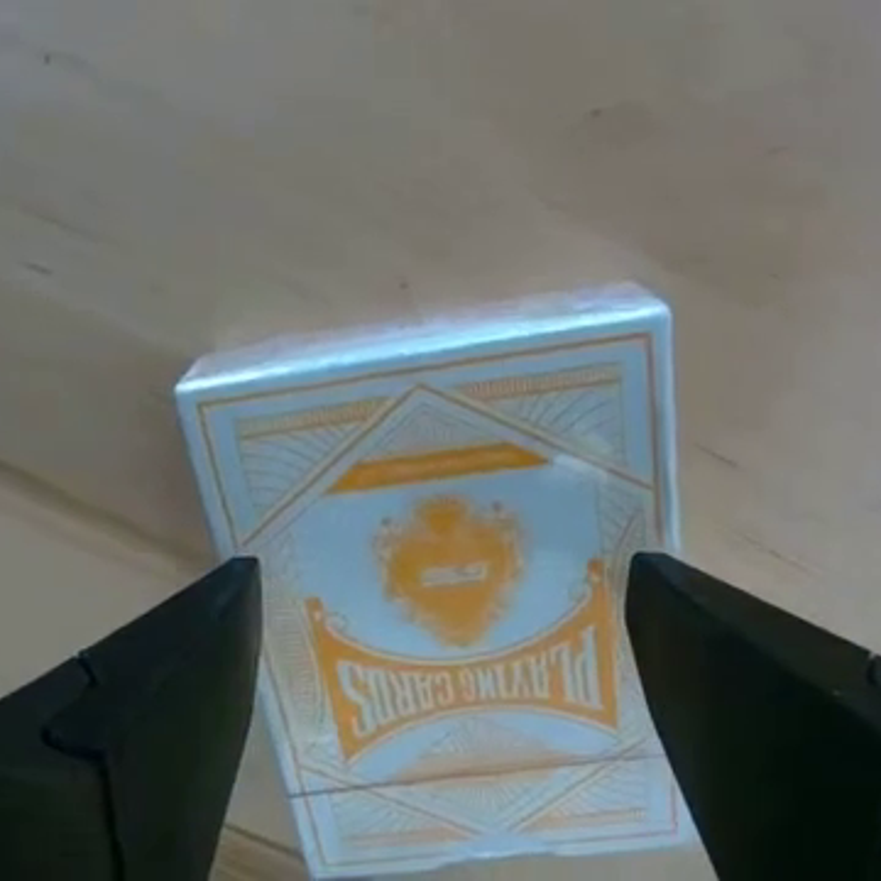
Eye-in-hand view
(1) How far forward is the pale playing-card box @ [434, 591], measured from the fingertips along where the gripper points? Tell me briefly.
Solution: It's 5 mm.
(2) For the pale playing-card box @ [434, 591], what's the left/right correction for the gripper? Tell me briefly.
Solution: I'd say 2 mm to the left.
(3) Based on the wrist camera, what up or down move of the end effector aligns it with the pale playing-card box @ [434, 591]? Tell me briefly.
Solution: Roughly 4 mm down.
